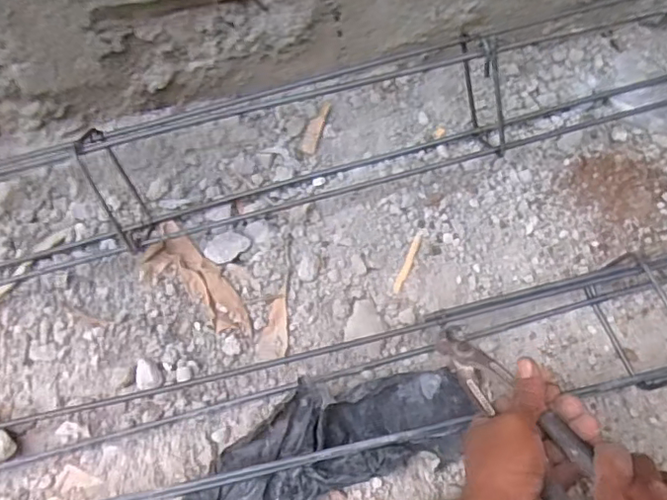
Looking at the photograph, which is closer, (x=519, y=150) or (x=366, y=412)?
(x=366, y=412)

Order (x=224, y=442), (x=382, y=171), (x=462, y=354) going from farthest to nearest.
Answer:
(x=382, y=171) → (x=224, y=442) → (x=462, y=354)

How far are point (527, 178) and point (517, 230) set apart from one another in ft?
0.197

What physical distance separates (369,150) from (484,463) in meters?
0.345

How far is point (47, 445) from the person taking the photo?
1.819ft

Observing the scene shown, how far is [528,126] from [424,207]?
14.9 cm

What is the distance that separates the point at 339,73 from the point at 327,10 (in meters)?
0.099

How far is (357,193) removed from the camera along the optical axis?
1.970 ft

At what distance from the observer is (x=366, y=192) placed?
1.966ft

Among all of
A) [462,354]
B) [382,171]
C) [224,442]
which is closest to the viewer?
[462,354]

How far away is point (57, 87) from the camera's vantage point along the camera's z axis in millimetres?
551

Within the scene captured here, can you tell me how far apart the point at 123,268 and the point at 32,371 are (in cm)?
12.9

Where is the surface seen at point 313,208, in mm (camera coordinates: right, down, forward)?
(-20, -44, 608)

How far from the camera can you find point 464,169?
60.5cm

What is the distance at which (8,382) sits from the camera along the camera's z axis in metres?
0.584

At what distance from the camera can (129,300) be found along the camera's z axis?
1.964 feet

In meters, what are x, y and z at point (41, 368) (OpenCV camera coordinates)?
(-0.286, 0.116, 0.584)

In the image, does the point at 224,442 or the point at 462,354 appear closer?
the point at 462,354

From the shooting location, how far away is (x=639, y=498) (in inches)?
13.47

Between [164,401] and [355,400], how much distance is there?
7.56 inches

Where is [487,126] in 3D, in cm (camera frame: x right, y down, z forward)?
(16.7, -13.3, 61.1)

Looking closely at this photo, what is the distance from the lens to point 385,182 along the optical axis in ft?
1.966

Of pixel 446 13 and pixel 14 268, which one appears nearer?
pixel 446 13
